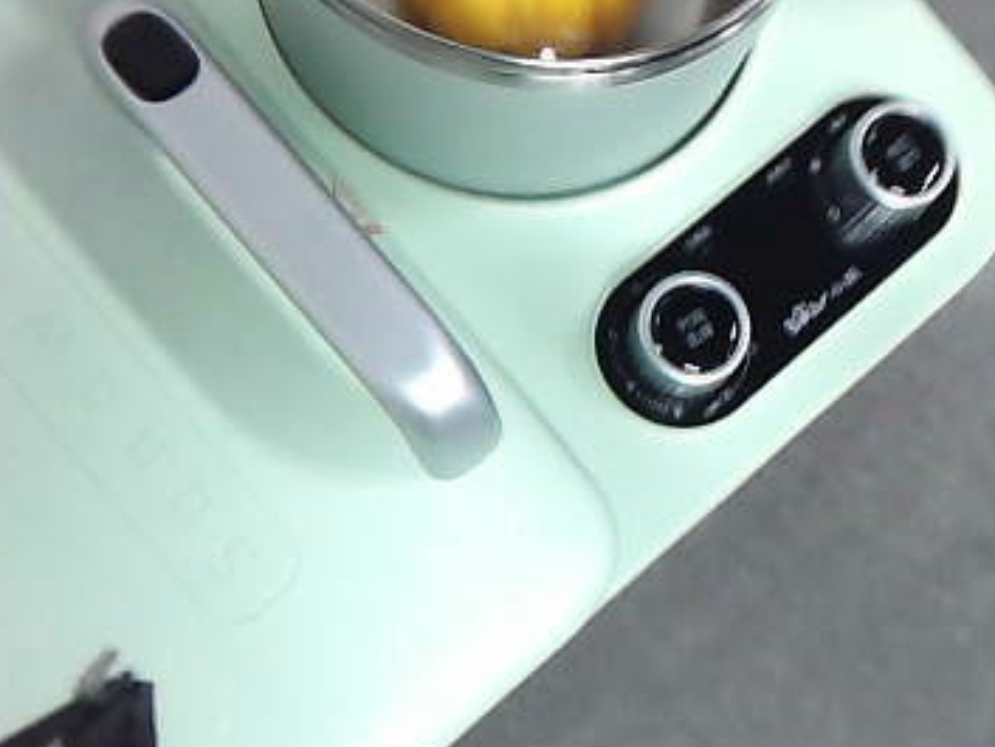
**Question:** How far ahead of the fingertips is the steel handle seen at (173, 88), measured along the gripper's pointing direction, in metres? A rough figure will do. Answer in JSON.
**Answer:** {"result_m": 0.20}

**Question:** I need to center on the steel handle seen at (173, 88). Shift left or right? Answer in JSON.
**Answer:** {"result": "left"}

